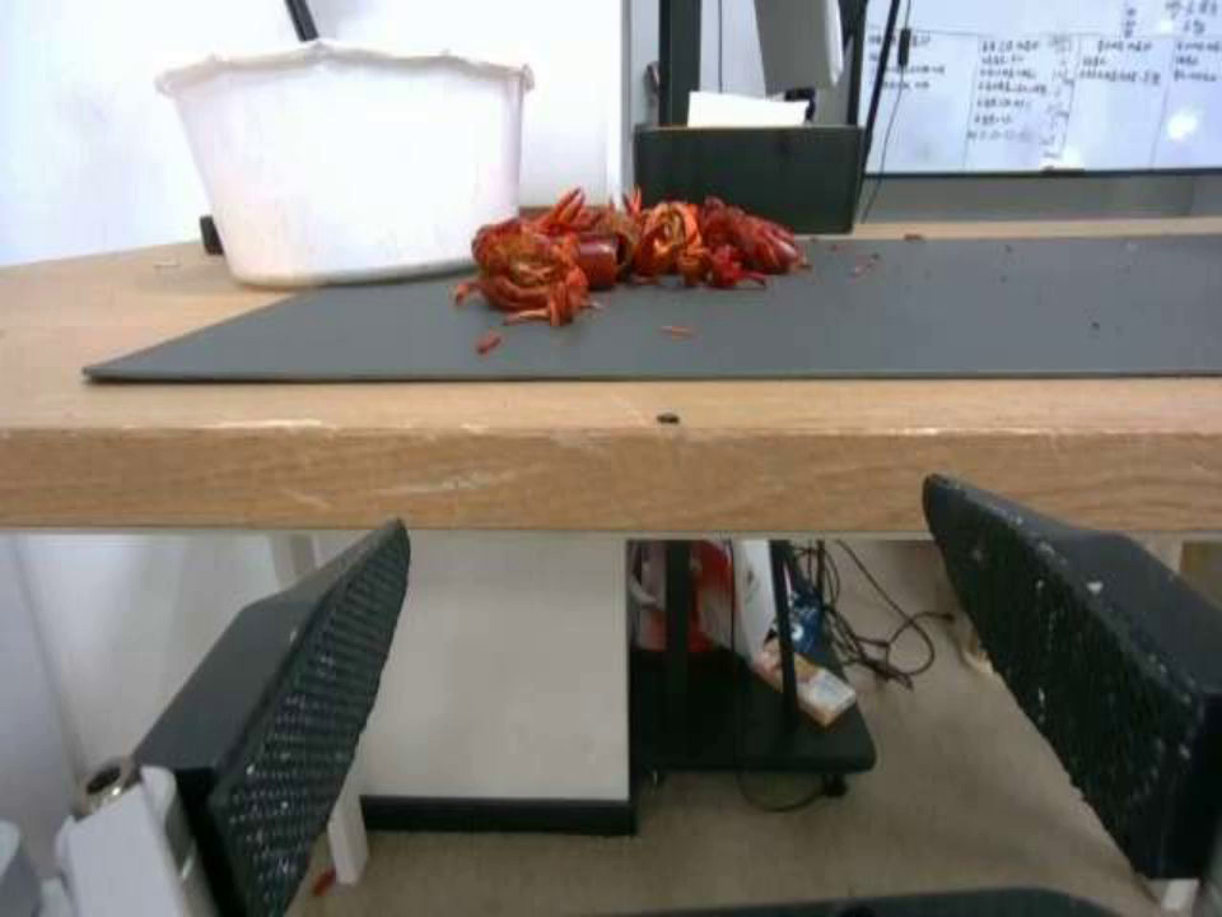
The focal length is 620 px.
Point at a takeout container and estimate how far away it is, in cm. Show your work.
Pixel: (354, 163)
Opposite edges: (199, 171), (520, 146)
Size in pixels = sqrt((520 - 199)^2 + (171 - 146)^2) = 322 px
Physical size: about 19.0 cm
Depth = focal length * physical size / size in pixels = 620 * 19.0 / 322 = 36.6 cm
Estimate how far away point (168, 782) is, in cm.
6.5
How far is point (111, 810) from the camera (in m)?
0.061
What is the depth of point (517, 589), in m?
0.947
